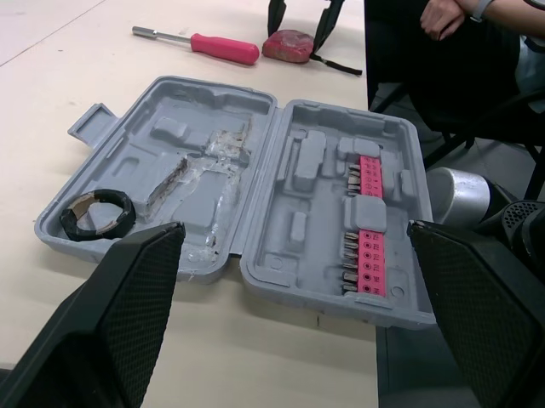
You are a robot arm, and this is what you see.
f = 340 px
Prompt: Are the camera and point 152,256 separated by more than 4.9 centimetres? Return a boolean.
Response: true

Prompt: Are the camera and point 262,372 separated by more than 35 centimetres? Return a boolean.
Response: false

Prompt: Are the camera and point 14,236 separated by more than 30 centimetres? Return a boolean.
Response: false

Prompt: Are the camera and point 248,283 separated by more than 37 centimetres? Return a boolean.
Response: false

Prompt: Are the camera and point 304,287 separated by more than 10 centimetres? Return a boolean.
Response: true

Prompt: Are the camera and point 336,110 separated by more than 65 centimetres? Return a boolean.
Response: false

